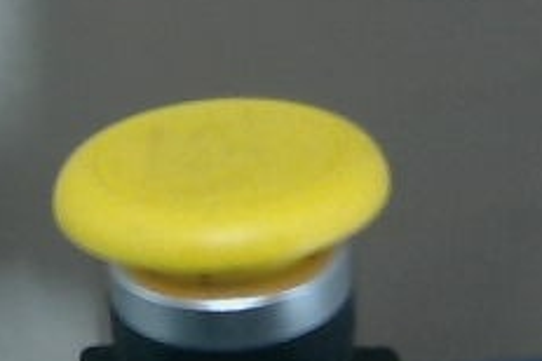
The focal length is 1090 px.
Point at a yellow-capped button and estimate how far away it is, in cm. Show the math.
Location: (209, 186)
Edges: (57, 188), (390, 188)
Size in pixels = 390 - 57 = 333 px
Physical size ≈ 4.2 cm
Depth = focal length × physical size / size in pixels = 1090 × 4.2 / 333 = 13.7 cm
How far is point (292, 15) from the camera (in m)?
0.169
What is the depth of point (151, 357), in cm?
13.3
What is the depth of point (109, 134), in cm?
14.9
